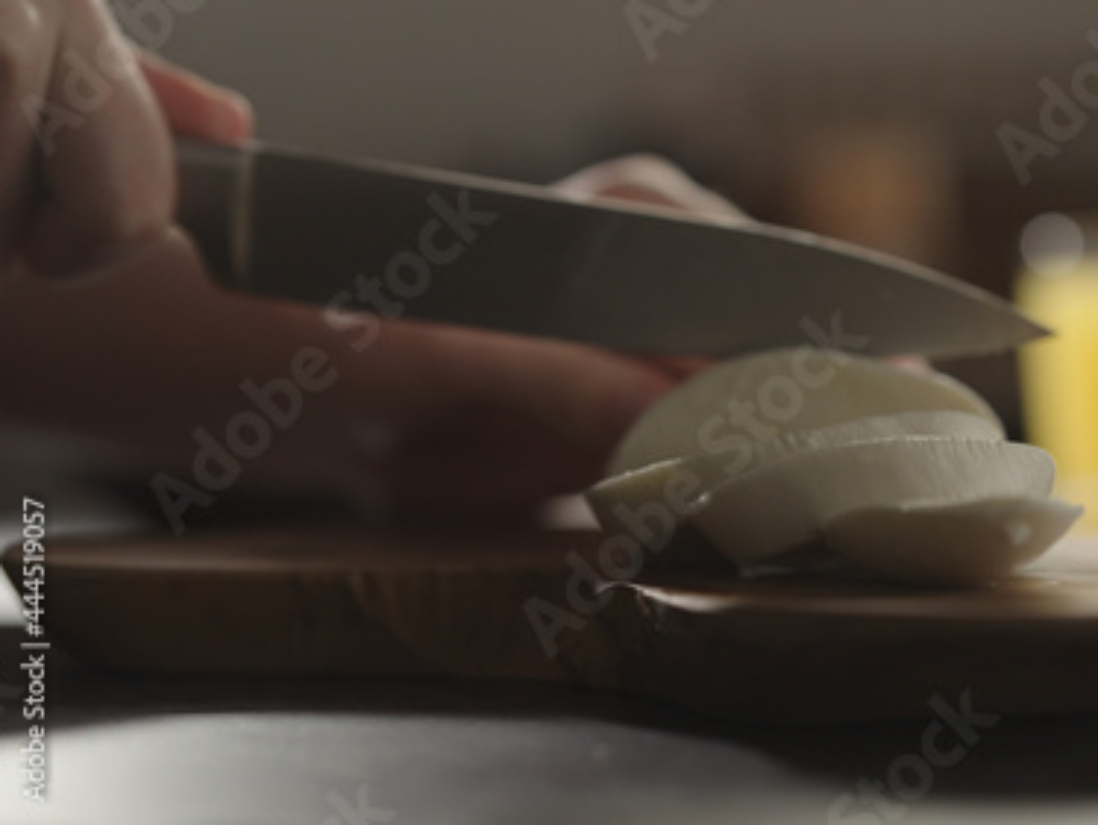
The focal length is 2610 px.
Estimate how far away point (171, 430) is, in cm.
64.7
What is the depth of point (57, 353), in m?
0.635
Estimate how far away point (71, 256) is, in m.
0.509
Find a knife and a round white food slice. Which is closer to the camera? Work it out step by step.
Knife: pixel (562, 259), depth ~ 52.8 cm
Round white food slice: pixel (753, 456), depth ~ 45.3 cm
Compare the depths: 45.3 < 52.8
Closer: round white food slice
